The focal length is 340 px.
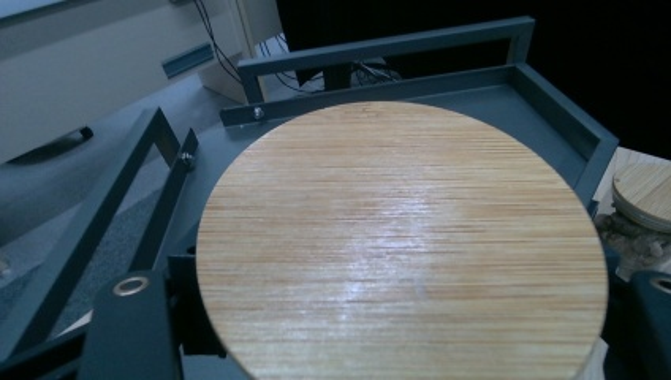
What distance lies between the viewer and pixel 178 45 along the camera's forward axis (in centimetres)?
142.5

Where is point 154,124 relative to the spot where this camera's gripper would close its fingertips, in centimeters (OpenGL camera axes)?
(-13.7, 5.4, -12.7)

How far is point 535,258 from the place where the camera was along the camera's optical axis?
0.065 m

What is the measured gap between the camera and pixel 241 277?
0.212ft

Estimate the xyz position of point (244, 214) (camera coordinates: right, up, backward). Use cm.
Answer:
(-2.0, -0.5, -7.4)

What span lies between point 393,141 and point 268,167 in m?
0.031

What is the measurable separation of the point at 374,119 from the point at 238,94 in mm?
1884

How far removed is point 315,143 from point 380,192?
0.022 metres

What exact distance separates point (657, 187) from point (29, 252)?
1.680 m

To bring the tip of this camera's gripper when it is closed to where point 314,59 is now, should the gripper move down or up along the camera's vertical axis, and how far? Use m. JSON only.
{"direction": "up", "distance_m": 0.121}

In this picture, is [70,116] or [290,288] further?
[70,116]

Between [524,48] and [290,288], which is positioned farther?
[524,48]

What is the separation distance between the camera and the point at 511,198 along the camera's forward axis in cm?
7.4

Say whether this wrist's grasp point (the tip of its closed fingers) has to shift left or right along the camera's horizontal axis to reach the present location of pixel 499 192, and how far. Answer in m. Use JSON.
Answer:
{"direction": "right", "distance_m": 0.026}

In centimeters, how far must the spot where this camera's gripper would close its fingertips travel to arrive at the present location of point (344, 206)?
4.1

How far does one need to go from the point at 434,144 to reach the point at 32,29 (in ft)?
4.888

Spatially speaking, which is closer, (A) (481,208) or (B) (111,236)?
(A) (481,208)

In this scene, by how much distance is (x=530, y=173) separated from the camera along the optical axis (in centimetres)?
7.8

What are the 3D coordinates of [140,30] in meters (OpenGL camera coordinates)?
(-0.750, 0.612, -1.306)

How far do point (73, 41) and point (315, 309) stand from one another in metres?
1.521

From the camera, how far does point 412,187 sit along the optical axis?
7.7 centimetres

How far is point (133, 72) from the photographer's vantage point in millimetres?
1337

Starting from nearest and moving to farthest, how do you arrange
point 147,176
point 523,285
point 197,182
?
1. point 523,285
2. point 197,182
3. point 147,176

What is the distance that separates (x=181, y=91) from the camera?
6.690 feet

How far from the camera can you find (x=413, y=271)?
6.4 centimetres

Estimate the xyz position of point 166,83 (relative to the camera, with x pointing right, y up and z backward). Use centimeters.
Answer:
(-71.5, 45.5, -144.7)

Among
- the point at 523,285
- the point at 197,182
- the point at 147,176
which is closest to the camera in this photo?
the point at 523,285
